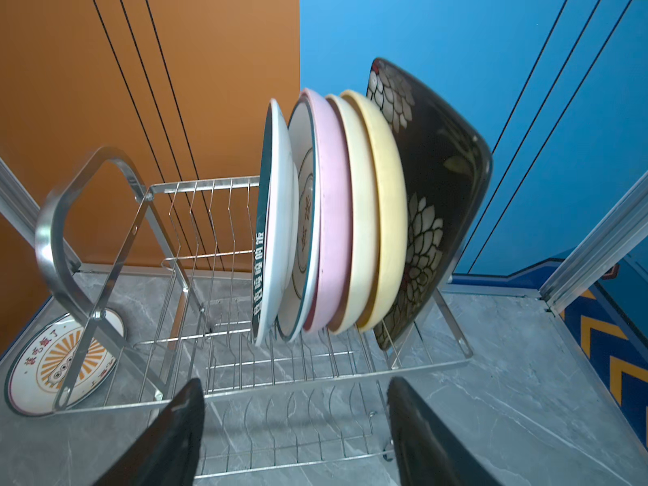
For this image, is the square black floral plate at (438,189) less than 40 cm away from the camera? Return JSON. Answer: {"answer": true}
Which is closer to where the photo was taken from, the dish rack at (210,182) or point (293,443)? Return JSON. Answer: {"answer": "dish rack at (210,182)"}
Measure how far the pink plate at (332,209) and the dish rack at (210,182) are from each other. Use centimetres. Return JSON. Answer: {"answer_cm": 25.1}
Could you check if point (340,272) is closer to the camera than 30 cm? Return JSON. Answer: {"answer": true}
